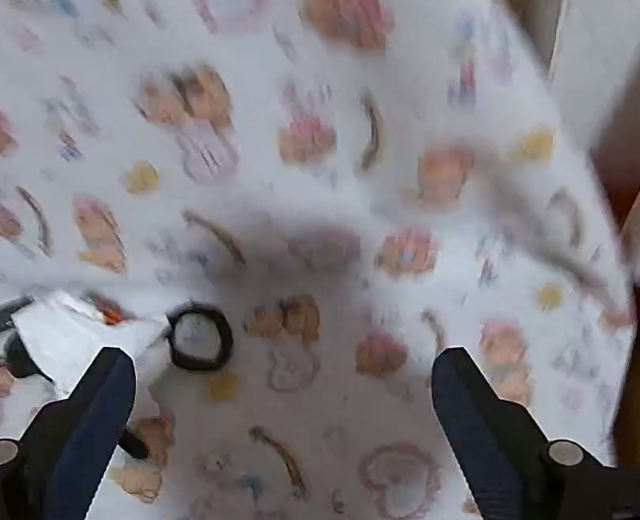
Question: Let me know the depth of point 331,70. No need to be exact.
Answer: 17 cm

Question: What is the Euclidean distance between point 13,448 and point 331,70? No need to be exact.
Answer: 15 cm

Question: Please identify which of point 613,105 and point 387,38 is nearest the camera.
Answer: point 387,38

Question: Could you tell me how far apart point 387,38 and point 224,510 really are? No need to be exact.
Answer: 19 cm

